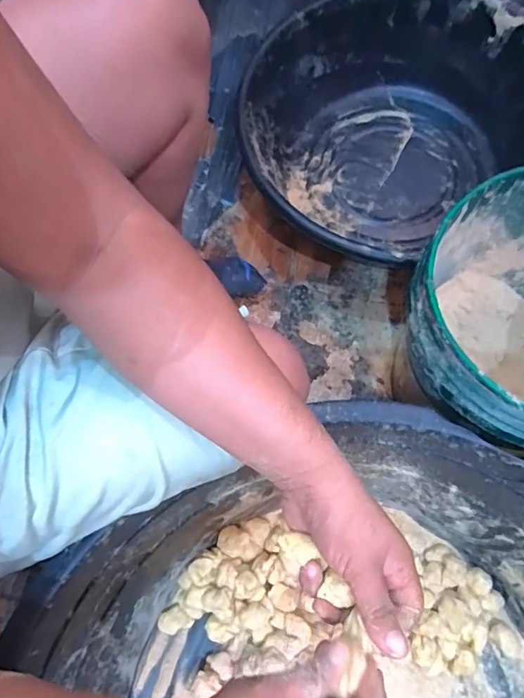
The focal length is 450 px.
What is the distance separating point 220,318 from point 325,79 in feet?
2.809

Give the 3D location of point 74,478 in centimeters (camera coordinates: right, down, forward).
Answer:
(-13.8, 9.6, 32.7)

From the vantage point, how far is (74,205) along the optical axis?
24.8 centimetres

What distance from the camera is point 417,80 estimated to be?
0.919 metres

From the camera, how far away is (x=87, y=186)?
0.252 meters

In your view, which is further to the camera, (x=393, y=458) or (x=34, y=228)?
(x=393, y=458)

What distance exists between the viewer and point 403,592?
30.1 centimetres

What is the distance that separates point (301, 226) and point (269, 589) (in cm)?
52.0

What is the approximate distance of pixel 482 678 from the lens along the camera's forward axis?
573 mm

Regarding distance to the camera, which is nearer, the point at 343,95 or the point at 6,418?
the point at 6,418

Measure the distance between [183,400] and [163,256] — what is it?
0.094 m

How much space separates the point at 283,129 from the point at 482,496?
2.415 ft

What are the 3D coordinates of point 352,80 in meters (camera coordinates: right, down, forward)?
(0.189, -0.556, 0.965)

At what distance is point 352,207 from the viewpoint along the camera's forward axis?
857mm

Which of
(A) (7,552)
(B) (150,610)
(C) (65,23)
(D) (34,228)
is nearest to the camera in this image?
(D) (34,228)

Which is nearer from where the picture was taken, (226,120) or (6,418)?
(6,418)

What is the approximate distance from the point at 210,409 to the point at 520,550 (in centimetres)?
45.0

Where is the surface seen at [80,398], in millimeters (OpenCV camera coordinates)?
(-135, 38, 331)

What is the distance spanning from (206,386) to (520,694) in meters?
0.631

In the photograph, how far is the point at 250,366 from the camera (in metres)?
0.297

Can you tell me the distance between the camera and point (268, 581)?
0.603 metres

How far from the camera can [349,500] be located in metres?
0.295

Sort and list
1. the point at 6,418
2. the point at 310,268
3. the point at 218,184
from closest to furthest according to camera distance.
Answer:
the point at 6,418 < the point at 310,268 < the point at 218,184
